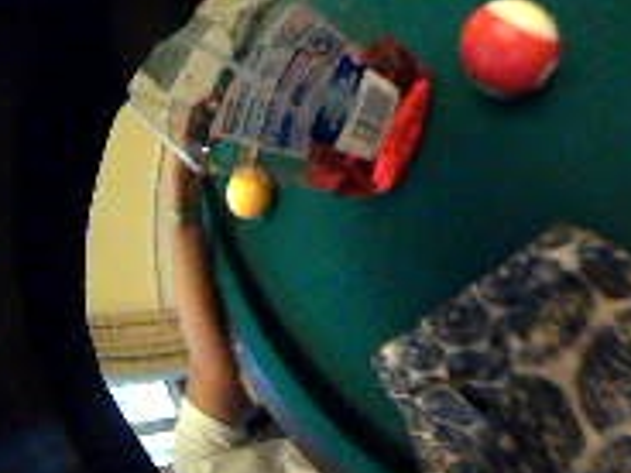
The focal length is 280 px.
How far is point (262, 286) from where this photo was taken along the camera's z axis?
0.38m

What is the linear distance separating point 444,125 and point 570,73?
0.09 m

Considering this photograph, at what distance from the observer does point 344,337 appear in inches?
9.74

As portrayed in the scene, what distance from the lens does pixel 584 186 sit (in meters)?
0.09

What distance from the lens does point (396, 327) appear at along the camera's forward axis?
0.20 metres

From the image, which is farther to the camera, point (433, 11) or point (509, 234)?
point (433, 11)

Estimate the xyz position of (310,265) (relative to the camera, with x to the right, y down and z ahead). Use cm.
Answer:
(-0.6, 2.8, 28.6)

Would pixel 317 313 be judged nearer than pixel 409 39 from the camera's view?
No

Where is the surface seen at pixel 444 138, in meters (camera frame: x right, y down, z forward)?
(0.079, -0.064, 0.161)

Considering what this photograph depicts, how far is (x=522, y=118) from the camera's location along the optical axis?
116 millimetres

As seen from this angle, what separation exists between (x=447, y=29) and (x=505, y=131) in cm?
10.8

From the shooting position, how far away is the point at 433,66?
0.17 metres

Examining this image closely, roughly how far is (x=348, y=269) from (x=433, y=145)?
0.12 m

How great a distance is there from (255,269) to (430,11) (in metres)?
0.36

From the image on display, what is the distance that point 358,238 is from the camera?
224 millimetres

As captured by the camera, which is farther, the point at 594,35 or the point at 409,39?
the point at 409,39

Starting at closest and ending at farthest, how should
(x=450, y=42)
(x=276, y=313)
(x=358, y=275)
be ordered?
(x=450, y=42), (x=358, y=275), (x=276, y=313)

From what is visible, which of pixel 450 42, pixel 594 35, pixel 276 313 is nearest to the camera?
pixel 594 35

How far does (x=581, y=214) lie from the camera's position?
0.09 meters

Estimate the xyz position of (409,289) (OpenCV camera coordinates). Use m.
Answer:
(0.061, 0.036, 0.183)

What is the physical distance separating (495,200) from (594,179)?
58 millimetres

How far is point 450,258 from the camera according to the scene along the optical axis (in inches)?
6.14

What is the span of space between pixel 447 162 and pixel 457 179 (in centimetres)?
1.4
